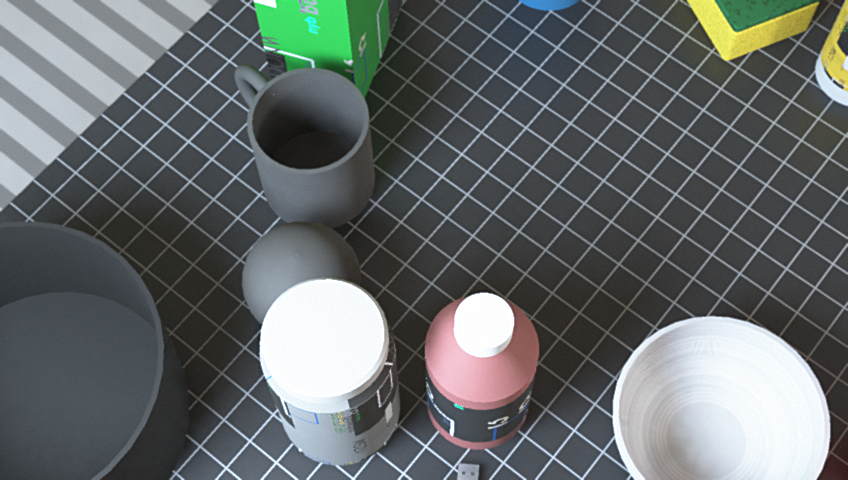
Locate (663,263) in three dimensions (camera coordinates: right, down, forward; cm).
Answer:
(15.0, 1.5, 83.4)

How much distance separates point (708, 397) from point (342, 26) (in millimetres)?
310

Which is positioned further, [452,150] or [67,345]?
[452,150]

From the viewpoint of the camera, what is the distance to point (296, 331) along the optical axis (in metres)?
0.681

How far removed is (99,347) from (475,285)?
0.234 metres

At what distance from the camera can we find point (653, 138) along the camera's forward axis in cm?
87.1

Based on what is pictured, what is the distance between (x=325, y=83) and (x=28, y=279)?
0.216 m

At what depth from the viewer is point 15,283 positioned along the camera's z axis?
31.73 inches

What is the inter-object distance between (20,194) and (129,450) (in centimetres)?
24.3

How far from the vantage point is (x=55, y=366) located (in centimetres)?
80.6

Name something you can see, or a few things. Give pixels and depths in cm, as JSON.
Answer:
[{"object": "bowl", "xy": [719, 406], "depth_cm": 79.1}, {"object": "mug", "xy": [309, 138], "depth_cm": 87.0}]

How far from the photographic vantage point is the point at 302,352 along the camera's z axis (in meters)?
0.676

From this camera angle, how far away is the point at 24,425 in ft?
2.595

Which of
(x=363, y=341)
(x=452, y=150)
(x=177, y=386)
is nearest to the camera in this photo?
(x=363, y=341)

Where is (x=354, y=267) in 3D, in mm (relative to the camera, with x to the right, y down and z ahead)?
(-41, 16, 781)

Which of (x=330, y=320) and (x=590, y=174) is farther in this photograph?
(x=590, y=174)

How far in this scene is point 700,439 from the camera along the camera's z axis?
0.783m

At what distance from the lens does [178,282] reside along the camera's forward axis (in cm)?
83.3
